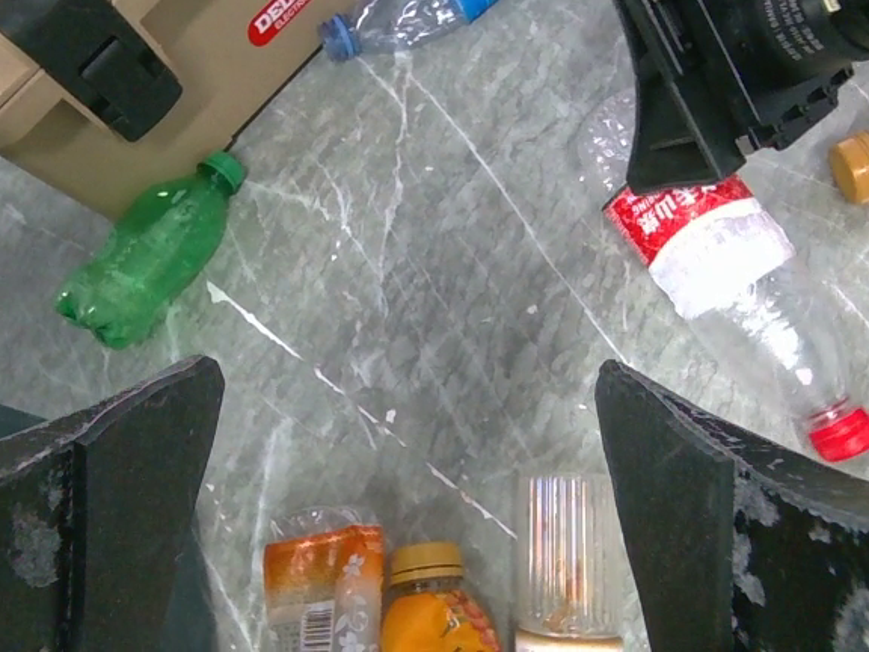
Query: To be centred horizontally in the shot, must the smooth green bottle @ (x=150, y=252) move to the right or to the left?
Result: right
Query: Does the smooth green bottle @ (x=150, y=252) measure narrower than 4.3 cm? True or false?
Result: false
